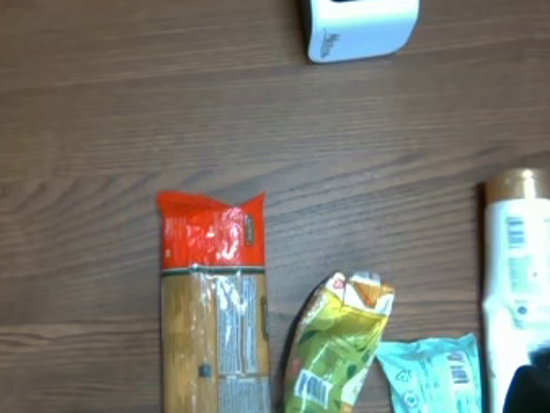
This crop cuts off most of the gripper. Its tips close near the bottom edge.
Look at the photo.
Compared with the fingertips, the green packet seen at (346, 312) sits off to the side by 10.0 centimeters to the right.
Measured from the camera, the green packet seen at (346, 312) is 40.6 centimeters away.
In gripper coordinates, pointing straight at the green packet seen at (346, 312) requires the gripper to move down.
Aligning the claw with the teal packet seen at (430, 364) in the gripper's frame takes 16.9 centimeters to the right and 22.1 centimeters down.
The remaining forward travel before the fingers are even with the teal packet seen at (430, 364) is 24.9 centimeters.
